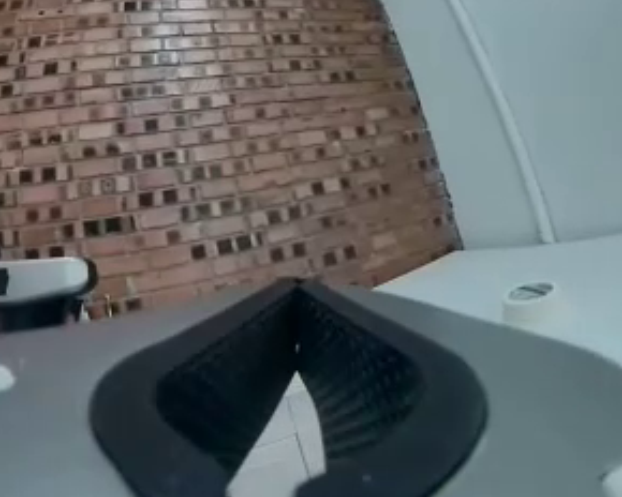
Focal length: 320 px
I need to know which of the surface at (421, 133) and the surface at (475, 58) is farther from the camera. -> The surface at (421, 133).
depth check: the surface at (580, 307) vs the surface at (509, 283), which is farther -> The surface at (509, 283).
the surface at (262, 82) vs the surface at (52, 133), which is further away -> The surface at (262, 82).
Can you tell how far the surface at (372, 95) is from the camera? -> 1182 mm.
